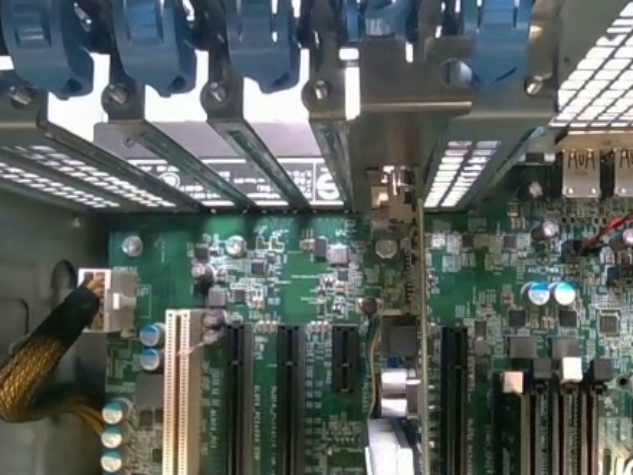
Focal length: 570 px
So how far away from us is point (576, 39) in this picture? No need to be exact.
I'd estimate 5 inches.
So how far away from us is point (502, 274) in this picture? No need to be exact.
I'd estimate 8 inches.
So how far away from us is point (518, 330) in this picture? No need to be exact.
I'd estimate 8 inches.
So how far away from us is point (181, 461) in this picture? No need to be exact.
I'd estimate 8 inches.
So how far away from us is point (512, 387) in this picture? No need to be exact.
I'd estimate 7 inches.
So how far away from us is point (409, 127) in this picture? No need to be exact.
I'd estimate 5 inches.
